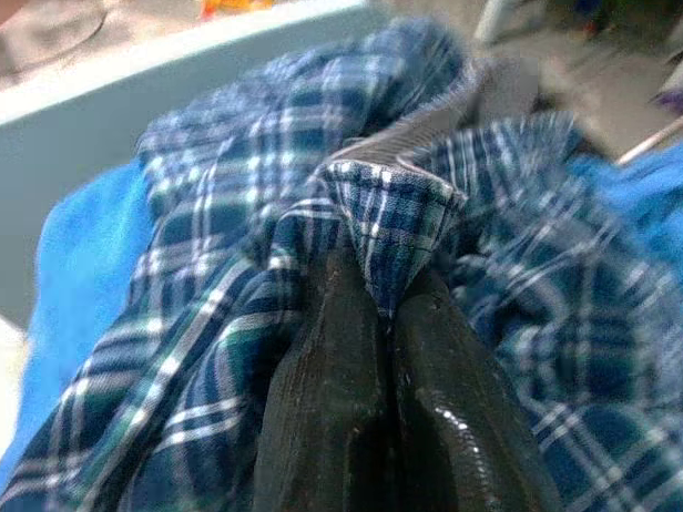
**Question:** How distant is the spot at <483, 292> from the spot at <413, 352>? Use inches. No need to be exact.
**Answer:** 2

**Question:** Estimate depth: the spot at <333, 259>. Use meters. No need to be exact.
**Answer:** 0.08

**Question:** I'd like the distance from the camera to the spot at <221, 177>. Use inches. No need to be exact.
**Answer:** 5

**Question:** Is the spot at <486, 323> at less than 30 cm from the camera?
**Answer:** Yes.

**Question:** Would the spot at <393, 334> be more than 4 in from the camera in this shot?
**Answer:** No.

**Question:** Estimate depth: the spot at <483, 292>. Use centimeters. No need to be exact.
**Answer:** 11

